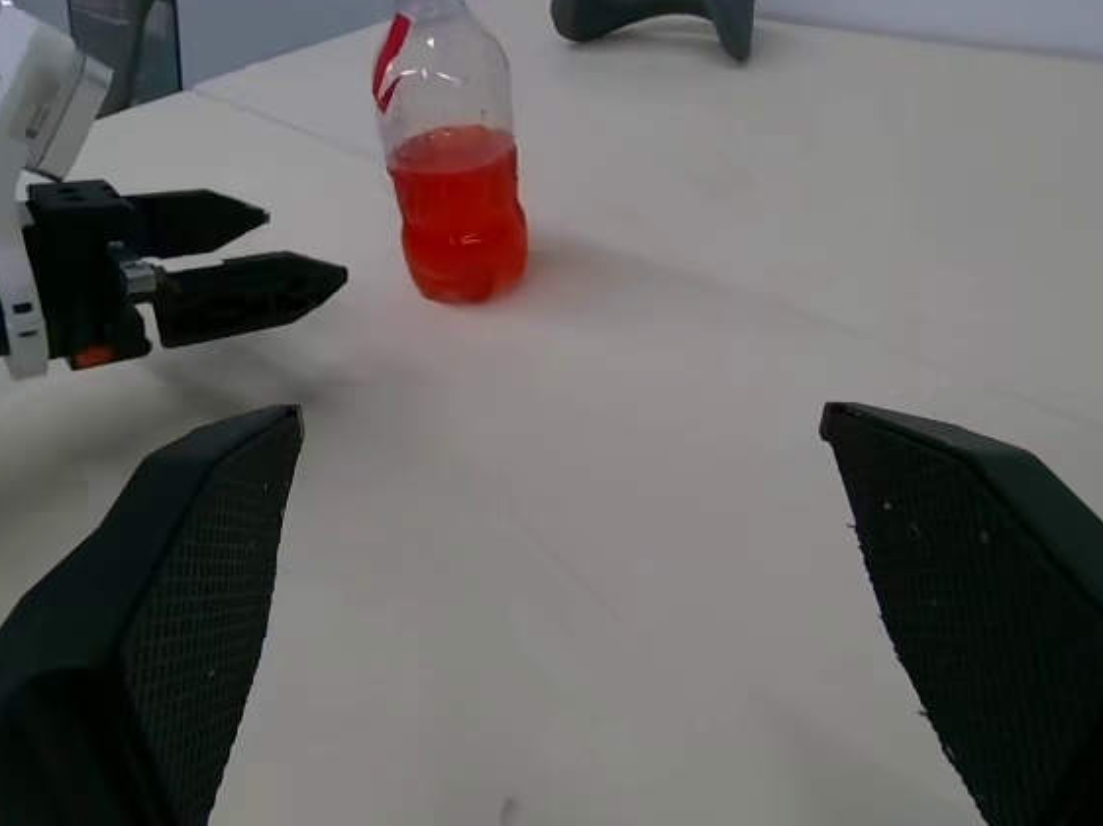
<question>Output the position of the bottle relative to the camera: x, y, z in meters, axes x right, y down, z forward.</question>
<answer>(-0.017, -0.114, 0.307)</answer>
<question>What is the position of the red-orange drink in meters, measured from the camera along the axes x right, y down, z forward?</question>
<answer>(-0.013, -0.076, 0.325)</answer>
